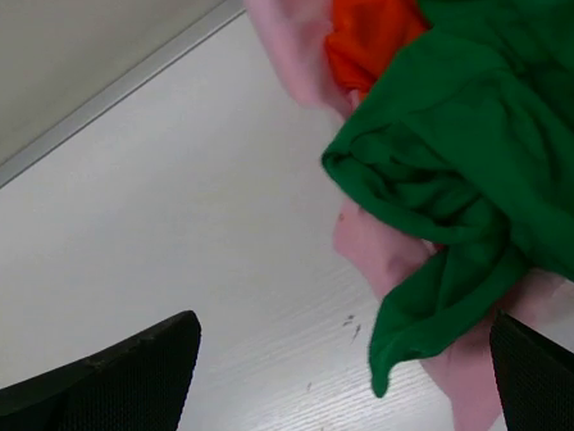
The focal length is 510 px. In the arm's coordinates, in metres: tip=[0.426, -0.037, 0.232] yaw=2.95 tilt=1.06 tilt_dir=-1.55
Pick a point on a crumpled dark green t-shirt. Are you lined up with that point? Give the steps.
Crumpled dark green t-shirt: at (543, 125)
Spot straight below the gripper: (416, 328)
Gap right in the image: about 0.058 m
Gap up in the image: about 0.100 m
Image right, in the arm's axes = (cos(yaw), sin(yaw)) = (cos(2.95), sin(2.95)) = (-0.982, 0.190)
Image up, in the arm's axes = (-sin(yaw), cos(yaw)) = (-0.190, -0.982)
Move = gap right * image right + gap up * image up = 0.058 * (-0.982, 0.190) + 0.100 * (-0.190, -0.982) = (-0.076, -0.087) m
Goal = tip + move = (0.426, -0.037) + (-0.076, -0.087) = (0.350, -0.124) m
Length of the move = sqrt((-0.076)^2 + (-0.087)^2) = 0.116 m
Lined up (within 0.02 m)? 0.116 >= 0.02, so no
